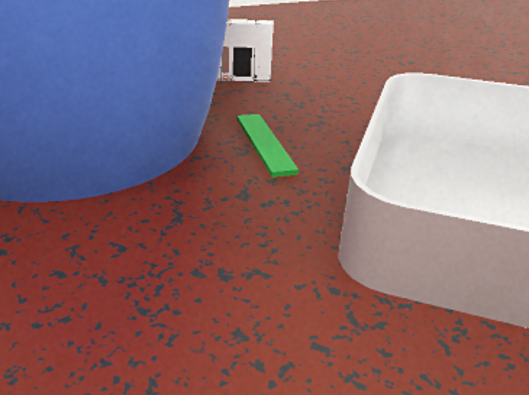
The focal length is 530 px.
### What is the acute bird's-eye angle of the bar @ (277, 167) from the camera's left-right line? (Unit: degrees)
74 degrees

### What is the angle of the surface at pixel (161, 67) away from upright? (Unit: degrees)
9 degrees

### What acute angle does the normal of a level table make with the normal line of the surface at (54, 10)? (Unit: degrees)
87 degrees

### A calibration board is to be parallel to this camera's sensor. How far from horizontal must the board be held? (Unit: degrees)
59 degrees

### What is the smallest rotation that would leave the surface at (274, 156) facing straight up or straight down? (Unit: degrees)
1 degree

